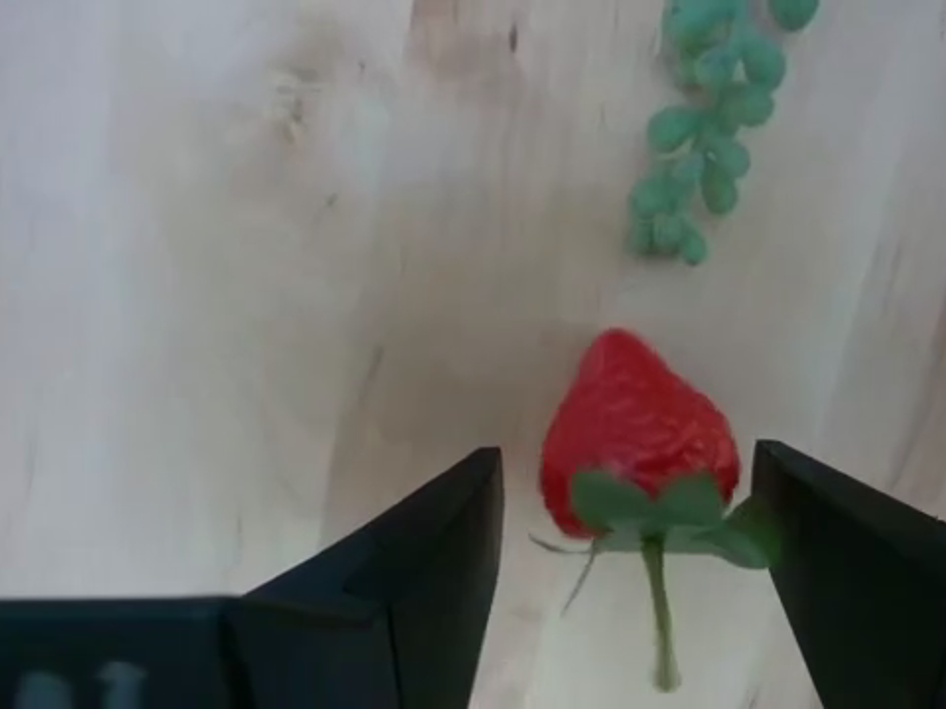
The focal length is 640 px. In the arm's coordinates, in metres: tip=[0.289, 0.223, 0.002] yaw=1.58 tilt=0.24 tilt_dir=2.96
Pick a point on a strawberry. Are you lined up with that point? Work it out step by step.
Strawberry: pixel (641, 459)
Where the gripper would land: (625, 471)
Gap right in the picture ~ -0.001 m
Gap up in the picture ~ 0.007 m
Picture right, in the arm's axes = (cos(yaw), sin(yaw)) = (cos(1.58), sin(1.58)) = (-0.009, 1.000)
Picture up, in the arm's axes = (-sin(yaw), cos(yaw)) = (-1.000, -0.009)
Move = gap right * picture right + gap up * picture up = -0.001 * (-0.009, 1.000) + 0.007 * (-1.000, -0.009) = (-0.007, -0.001) m
New position = tip + move = (0.289, 0.223) + (-0.007, -0.001) = (0.282, 0.222) m
Length of the move = sqrt((-0.007)**2 + (-0.001)**2) = 0.007 m
Lined up (within 0.02 m)? 0.007 < 0.02, so yes
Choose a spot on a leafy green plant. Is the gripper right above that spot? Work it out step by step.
Leafy green plant: pixel (728, 58)
Where the gripper would land: (625, 471)
Gap right in the picture ~ 0.016 m
Gap up in the picture ~ 0.067 m
Picture right, in the arm's axes = (cos(yaw), sin(yaw)) = (cos(1.58), sin(1.58)) = (-0.009, 1.000)
Picture up, in the arm's axes = (-sin(yaw), cos(yaw)) = (-1.000, -0.009)
Move = gap right * picture right + gap up * picture up = 0.016 * (-0.009, 1.000) + 0.067 * (-1.000, -0.009) = (-0.067, 0.015) m
New position = tip + move = (0.289, 0.223) + (-0.067, 0.015) = (0.222, 0.238) m
Length of the move = sqrt((-0.067)**2 + 0.015**2) = 0.069 m
Lined up (within 0.02 m)? 0.069 >= 0.02, so no
